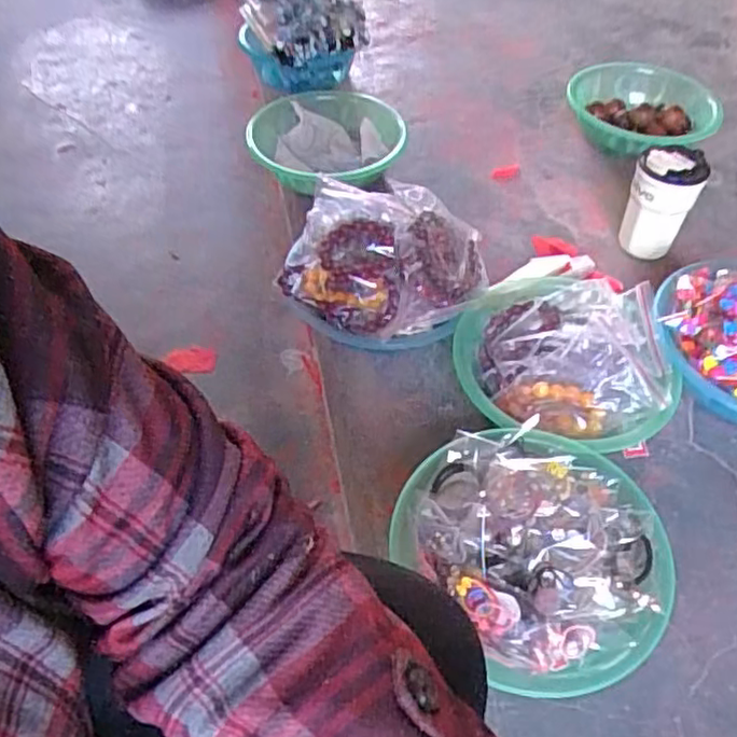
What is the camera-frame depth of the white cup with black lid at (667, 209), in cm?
90.5
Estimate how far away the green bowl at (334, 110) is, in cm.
108.8
